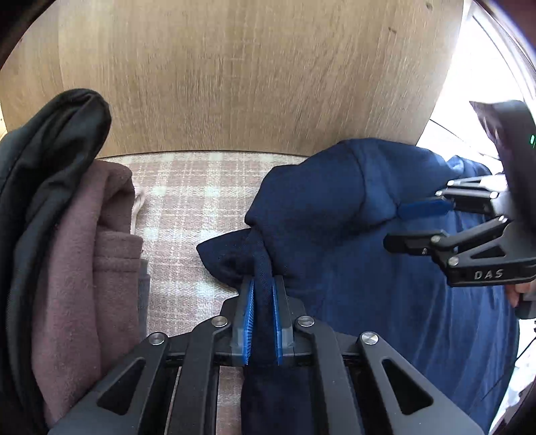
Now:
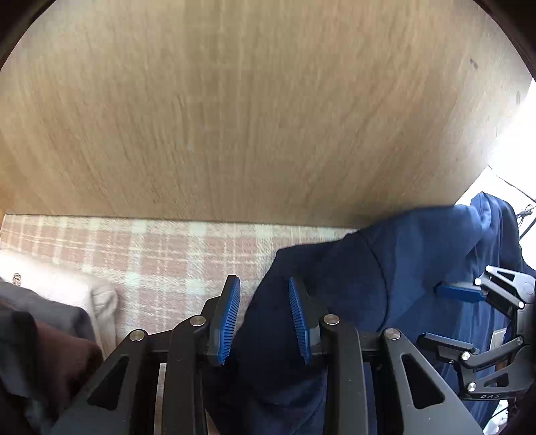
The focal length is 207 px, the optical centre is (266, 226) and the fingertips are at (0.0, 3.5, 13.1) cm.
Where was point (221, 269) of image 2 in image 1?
[233, 179]
